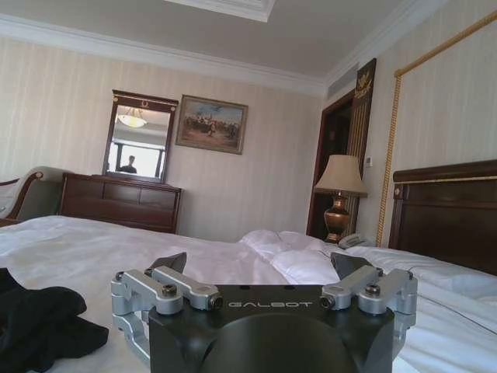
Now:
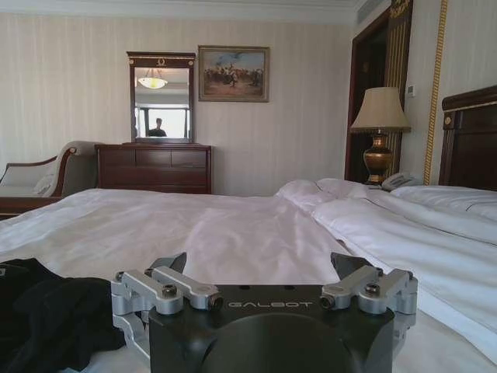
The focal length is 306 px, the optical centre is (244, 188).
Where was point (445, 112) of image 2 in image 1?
[395, 183]
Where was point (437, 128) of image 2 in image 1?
[389, 197]
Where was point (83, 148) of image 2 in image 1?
[50, 175]
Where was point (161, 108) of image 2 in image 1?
[136, 146]
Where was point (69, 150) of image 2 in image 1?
[35, 174]
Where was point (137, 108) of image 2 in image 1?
[113, 143]
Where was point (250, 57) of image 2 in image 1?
[229, 112]
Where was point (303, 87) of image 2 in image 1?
[275, 145]
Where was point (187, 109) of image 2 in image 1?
[162, 150]
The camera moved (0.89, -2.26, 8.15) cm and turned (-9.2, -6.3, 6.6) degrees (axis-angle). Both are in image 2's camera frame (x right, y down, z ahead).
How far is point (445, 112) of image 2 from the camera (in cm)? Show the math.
Same point in image 1: (395, 183)
Lens distortion: small
Without the rotation = (395, 183) rotated by (9.2, 6.3, -6.6) degrees = (439, 110)
Disparity in x = 439 - 445 = -6 px, too small to triangulate
Depth by eye ≈ 178.2 cm
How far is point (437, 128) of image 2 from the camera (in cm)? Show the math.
Same point in image 1: (389, 197)
Lens distortion: small
Without the rotation = (389, 197) rotated by (9.2, 6.3, -6.6) degrees = (432, 127)
Disparity in x = 432 - 437 = -5 px, too small to triangulate
Depth by eye ≈ 194.5 cm
